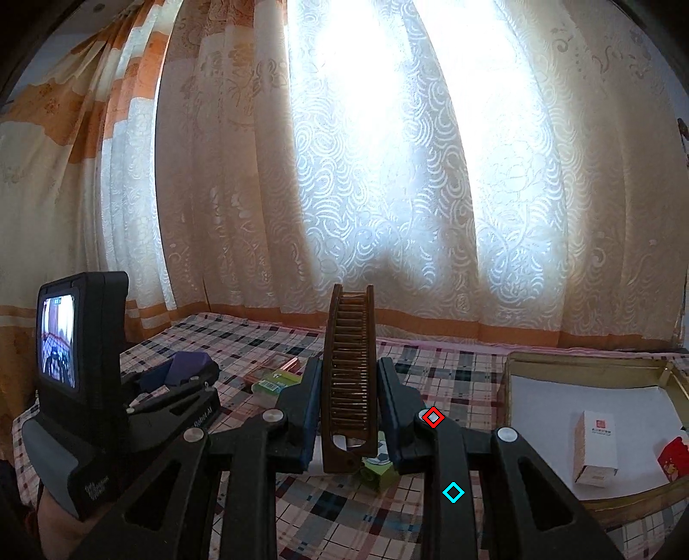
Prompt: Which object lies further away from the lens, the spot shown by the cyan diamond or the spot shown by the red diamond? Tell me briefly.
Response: The spot shown by the red diamond is the more distant one.

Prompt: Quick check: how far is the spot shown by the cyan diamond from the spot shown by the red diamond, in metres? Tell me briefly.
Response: 0.030 metres

